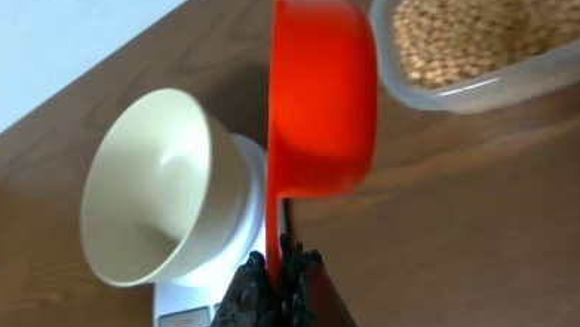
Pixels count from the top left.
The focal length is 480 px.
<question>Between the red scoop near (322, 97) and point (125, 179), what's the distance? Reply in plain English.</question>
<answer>roughly 410 millimetres</answer>
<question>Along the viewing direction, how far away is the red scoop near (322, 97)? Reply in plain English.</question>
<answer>Its depth is about 95 millimetres.</answer>
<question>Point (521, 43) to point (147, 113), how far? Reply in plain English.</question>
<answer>I'd say 310 millimetres.</answer>
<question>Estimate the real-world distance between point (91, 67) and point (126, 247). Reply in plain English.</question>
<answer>The distance is about 409 millimetres.</answer>
